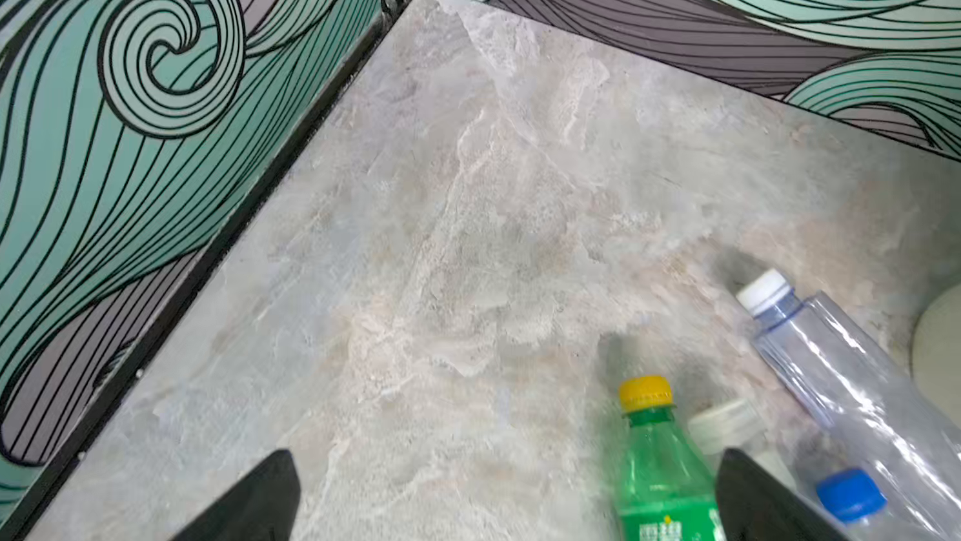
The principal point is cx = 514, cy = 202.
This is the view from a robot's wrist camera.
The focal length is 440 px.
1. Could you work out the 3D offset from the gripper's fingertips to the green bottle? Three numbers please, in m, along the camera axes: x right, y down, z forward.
(0.081, 0.081, 0.126)
